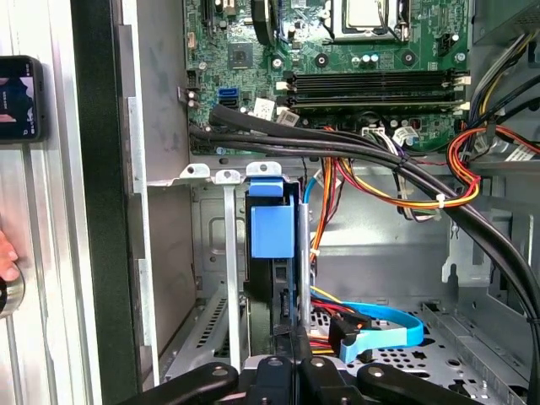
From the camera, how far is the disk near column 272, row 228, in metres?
Around 0.165 metres

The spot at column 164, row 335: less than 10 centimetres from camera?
Nope

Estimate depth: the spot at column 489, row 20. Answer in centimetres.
Around 26.7 centimetres

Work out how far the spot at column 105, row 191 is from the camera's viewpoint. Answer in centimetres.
Around 15.1 centimetres

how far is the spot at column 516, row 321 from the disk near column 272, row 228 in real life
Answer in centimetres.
Around 19.3 centimetres

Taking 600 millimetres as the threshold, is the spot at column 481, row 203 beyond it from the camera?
Nope

